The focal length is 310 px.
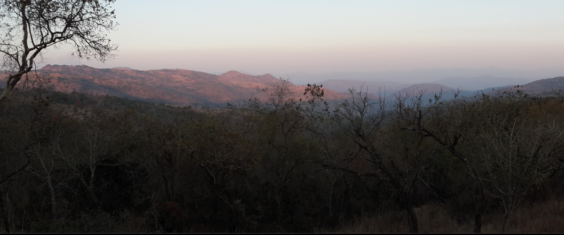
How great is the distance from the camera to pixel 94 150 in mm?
14328

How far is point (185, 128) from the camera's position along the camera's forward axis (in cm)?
1494

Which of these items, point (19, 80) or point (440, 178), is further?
point (440, 178)

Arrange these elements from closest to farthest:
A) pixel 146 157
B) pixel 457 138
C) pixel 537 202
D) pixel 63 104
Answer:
pixel 457 138 → pixel 537 202 → pixel 146 157 → pixel 63 104

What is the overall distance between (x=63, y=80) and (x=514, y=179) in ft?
302

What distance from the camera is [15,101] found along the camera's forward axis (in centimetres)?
2697

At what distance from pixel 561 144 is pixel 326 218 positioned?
1061 cm

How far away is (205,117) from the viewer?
56.5 ft

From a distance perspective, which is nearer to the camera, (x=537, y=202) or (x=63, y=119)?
(x=537, y=202)

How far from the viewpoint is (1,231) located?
35.9 ft

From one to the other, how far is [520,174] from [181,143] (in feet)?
36.9

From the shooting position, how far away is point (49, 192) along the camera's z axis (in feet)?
51.2

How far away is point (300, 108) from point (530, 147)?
1009 centimetres

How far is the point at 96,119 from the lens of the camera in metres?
14.5

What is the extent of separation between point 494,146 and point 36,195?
18305mm

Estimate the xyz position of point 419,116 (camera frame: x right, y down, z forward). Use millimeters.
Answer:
(4449, -23, 10156)

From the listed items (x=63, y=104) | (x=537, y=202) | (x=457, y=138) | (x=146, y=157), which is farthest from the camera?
(x=63, y=104)

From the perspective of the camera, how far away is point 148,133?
1490cm

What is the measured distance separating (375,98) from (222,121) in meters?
8.68

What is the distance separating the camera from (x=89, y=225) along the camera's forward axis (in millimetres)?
11297

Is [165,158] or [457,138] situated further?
[165,158]

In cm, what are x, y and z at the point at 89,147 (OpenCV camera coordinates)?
(-900, 141, 1463)

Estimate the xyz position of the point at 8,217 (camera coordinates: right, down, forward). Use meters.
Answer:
(-10.88, 3.99, 12.49)
